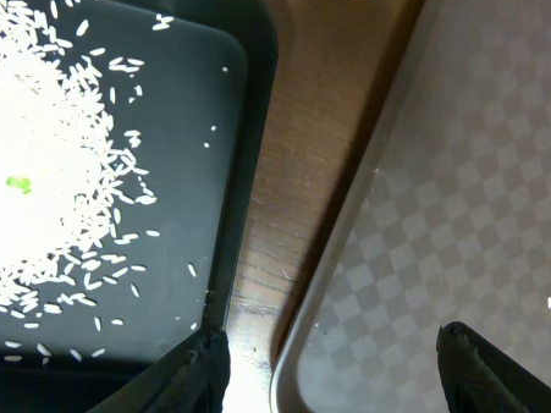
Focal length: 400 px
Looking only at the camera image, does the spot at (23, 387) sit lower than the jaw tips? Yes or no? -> yes
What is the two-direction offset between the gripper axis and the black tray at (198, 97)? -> 0.058 m to the left, then 0.037 m up
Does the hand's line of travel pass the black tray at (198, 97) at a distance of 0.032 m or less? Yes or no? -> no
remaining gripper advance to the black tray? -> 0.109 m
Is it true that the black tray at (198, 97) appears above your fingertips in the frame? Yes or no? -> yes
